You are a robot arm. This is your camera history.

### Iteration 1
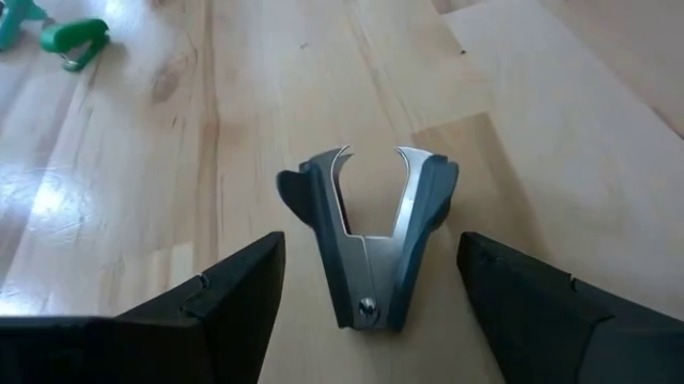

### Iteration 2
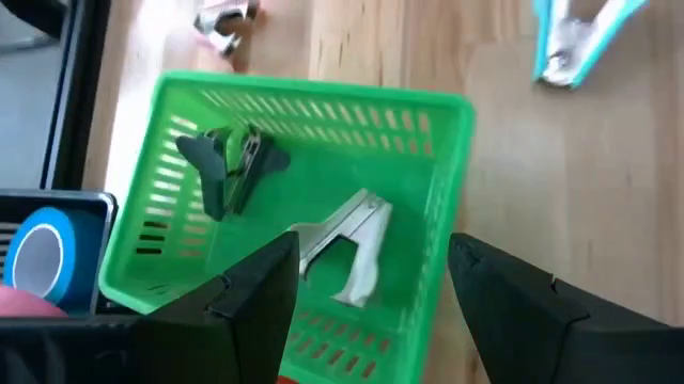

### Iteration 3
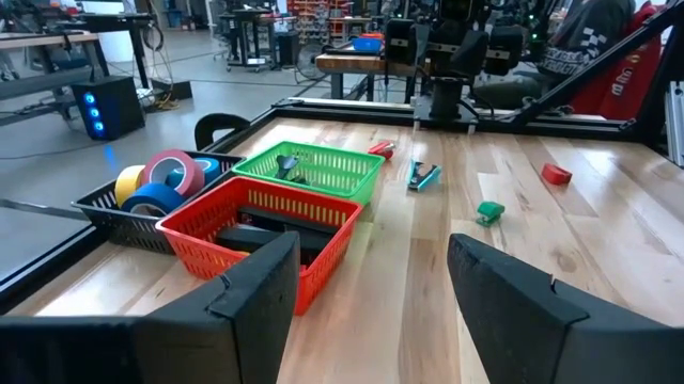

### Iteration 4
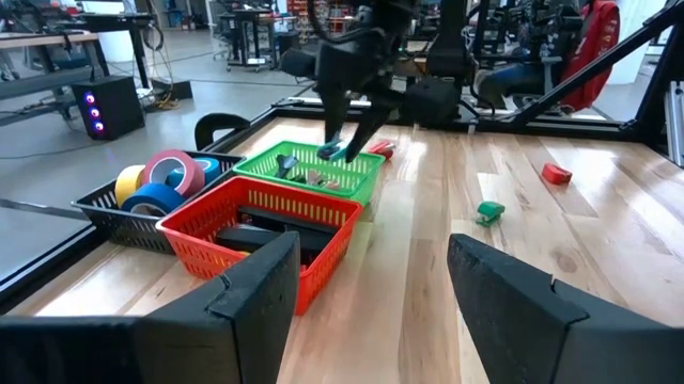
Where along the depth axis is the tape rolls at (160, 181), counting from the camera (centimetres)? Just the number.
37.6

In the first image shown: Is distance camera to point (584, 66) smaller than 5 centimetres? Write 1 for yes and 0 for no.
0

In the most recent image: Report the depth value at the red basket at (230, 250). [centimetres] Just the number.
26.6

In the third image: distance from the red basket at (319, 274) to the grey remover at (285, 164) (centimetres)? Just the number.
20.8

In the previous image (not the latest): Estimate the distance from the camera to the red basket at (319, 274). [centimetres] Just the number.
29.0

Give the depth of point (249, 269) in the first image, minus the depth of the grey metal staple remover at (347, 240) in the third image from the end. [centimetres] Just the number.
-9.7

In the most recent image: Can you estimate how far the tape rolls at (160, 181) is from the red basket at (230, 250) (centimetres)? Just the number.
16.8

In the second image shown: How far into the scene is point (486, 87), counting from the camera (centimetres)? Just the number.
18.3

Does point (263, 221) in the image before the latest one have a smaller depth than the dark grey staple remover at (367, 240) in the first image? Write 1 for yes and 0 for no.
0

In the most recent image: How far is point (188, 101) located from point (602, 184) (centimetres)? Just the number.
339.1

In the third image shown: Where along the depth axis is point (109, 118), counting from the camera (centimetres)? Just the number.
238.7

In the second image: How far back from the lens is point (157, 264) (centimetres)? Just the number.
18.2

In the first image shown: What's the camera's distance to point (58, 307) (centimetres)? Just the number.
11.5

